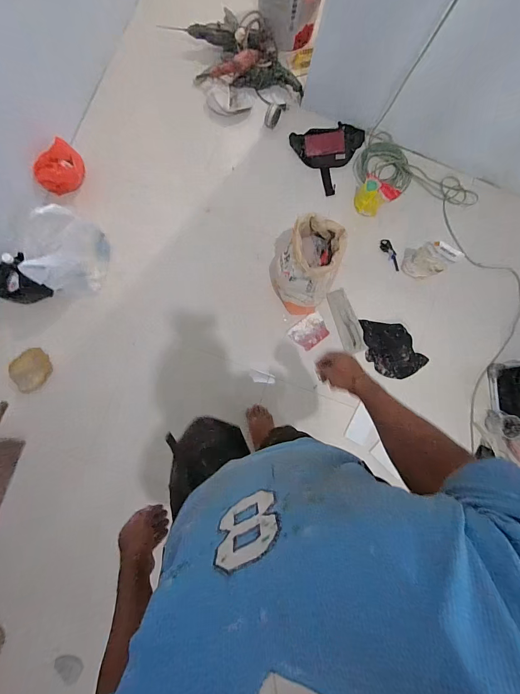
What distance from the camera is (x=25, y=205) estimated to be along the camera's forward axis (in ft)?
4.226

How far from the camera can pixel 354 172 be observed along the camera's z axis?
4.792ft

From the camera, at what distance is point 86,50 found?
1305mm

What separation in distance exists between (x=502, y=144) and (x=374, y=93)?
59.7 centimetres

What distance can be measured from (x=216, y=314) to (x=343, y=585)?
4.380 feet

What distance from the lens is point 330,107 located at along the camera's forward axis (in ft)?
4.708

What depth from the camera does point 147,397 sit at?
146.7cm

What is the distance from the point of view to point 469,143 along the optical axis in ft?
4.821

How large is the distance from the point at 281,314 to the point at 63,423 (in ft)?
3.465

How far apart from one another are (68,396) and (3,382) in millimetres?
242

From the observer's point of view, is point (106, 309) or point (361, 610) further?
point (106, 309)

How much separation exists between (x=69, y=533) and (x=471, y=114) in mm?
2539

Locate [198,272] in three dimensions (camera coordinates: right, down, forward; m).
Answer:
(-0.279, -0.340, 1.434)

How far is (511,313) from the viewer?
4.568ft

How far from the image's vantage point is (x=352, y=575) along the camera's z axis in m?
0.189

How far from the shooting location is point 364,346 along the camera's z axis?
141.6 cm

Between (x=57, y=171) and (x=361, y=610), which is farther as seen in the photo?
(x=57, y=171)

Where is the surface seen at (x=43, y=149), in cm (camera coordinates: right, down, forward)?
(-89.5, -81.7, 130.7)

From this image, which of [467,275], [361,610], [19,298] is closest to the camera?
[361,610]

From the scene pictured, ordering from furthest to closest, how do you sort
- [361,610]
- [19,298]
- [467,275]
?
[467,275] → [19,298] → [361,610]

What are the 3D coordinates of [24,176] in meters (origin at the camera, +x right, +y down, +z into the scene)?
(-0.941, -0.679, 1.260)

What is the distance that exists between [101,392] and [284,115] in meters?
1.531
